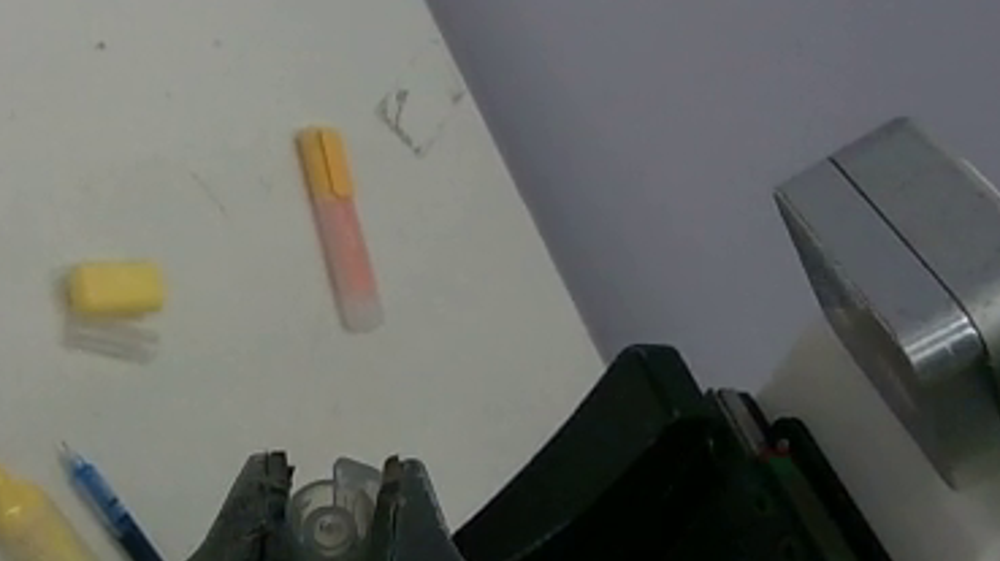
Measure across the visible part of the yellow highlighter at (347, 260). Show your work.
Actual span ~ 11.7 cm
Edges: (316, 129), (365, 332)
Apparent span = sqrt((365 - 316)**2 + (332 - 129)**2) = 209 px
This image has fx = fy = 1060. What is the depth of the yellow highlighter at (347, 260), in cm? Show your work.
Depth = focal length * actual span / apparent span = 1060 * 11.7 / 209 = 59.3 cm
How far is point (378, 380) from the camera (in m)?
0.574
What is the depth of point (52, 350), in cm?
44.4
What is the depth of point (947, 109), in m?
0.620
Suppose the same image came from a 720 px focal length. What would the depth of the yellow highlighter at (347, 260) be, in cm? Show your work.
Depth = focal length * actual span / apparent span = 720 * 11.7 / 209 = 40.3 cm
